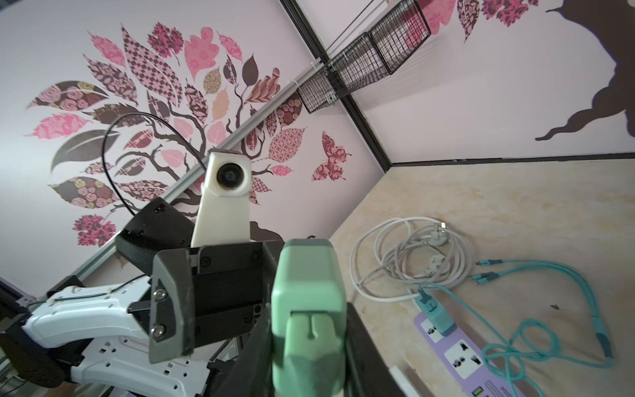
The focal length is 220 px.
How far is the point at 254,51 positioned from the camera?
0.70 metres

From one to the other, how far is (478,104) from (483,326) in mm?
457

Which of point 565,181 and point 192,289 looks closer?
point 192,289

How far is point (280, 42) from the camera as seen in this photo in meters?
0.73

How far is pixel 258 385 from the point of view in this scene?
2.54 inches

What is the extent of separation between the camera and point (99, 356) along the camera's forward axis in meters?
0.35

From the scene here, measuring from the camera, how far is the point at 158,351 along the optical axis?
5.25 inches

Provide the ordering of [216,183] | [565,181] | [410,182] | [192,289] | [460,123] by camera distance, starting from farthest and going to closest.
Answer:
[410,182], [460,123], [565,181], [216,183], [192,289]

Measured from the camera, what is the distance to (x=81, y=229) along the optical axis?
1.861 feet

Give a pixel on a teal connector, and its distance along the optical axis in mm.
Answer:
(434, 308), 316 mm

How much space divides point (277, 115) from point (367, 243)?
0.48 meters

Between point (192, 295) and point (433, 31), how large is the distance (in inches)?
25.66

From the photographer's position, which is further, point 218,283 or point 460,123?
point 460,123

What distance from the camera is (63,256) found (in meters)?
0.56

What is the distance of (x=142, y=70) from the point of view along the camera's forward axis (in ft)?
1.95

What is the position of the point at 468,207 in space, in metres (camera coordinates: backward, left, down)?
(-0.501, -0.361, 0.039)

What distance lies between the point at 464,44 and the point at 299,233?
26.10 inches

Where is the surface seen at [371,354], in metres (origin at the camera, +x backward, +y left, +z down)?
(-0.066, -0.019, 0.046)
